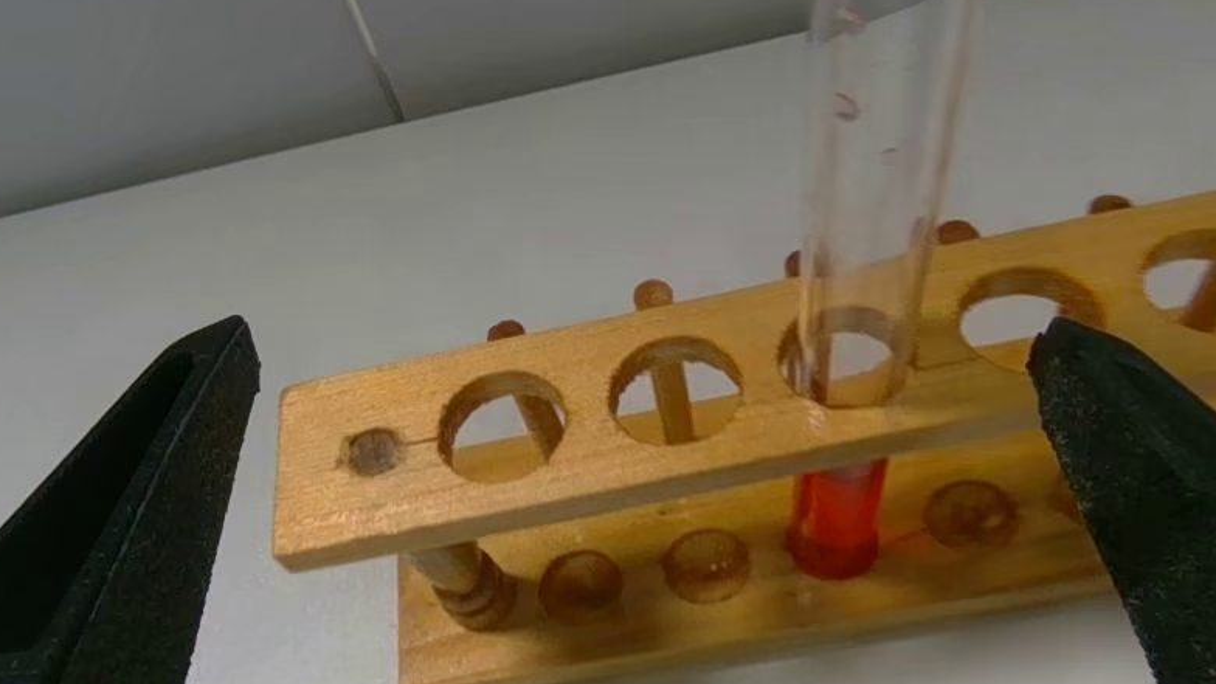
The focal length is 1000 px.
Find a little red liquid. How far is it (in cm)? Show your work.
Location: (838, 498)
Opposite edges: (794, 513), (877, 521)
Size in pixels = sqrt((877 - 794)^2 + (521 - 513)^2) = 83 px
Actual size: about 1.7 cm
Depth = focal length * actual size / size in pixels = 1000 * 1.7 / 83 = 20.5 cm
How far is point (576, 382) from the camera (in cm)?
17.3
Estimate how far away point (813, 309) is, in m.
0.146
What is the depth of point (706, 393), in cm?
26.7
